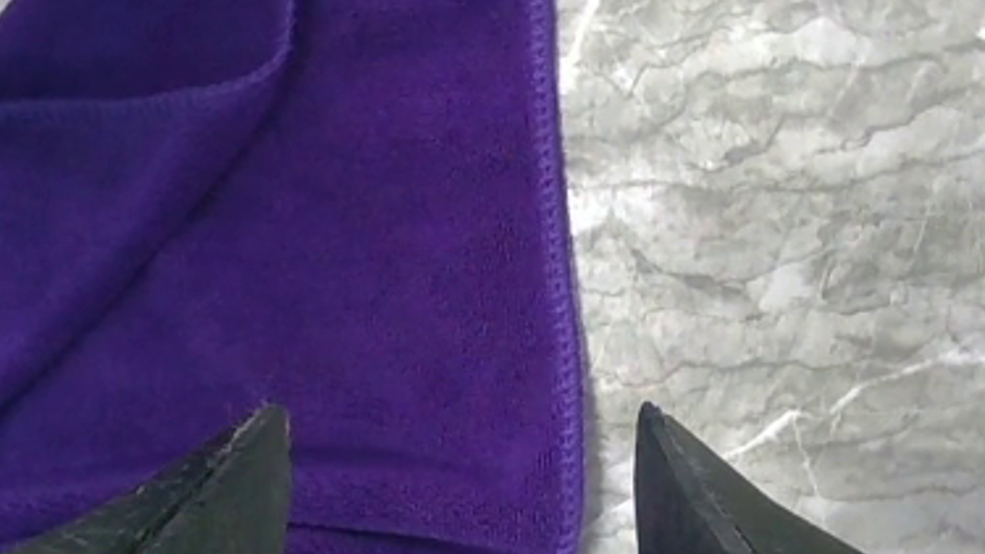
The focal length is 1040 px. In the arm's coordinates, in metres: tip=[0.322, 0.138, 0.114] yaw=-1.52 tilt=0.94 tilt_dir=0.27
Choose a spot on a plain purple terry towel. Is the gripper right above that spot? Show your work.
Plain purple terry towel: pixel (266, 171)
Spot straight below the gripper: (600, 401)
Offset right in the picture ≈ -0.087 m
Offset up in the picture ≈ 0.059 m
Picture right, in the arm's axes = (cos(yaw), sin(yaw)) = (cos(-1.52), sin(-1.52)) = (0.051, -0.999)
Picture up, in the arm's axes = (-sin(yaw), cos(yaw)) = (0.999, 0.051)
Move = offset right × picture right + offset up × picture up = -0.087 × (0.051, -0.999) + 0.059 × (0.999, 0.051) = (0.055, 0.090) m
New position = tip + move = (0.322, 0.138) + (0.055, 0.090) = (0.377, 0.228) m
Length of the move = √(0.055² + 0.090²) = 0.105 m
Lined up (within 0.02 m)? 0.105 ≥ 0.02, so no
